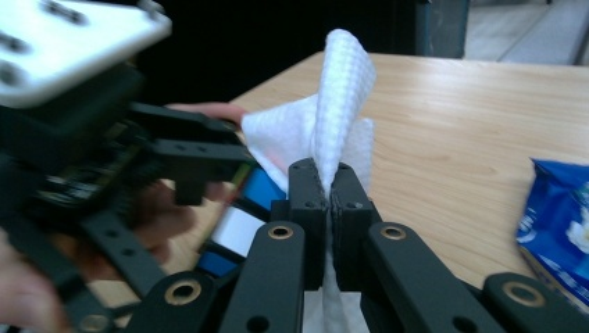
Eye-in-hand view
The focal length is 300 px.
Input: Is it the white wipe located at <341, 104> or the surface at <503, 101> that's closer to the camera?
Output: white wipe located at <341, 104>
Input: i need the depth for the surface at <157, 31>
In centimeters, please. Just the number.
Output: 10.5
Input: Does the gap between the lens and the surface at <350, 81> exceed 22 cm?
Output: No
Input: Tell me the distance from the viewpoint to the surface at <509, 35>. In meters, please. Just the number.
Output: 2.123
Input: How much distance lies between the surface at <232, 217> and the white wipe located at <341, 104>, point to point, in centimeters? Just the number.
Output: 6.7
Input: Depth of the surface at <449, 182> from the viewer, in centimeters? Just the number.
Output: 27.6
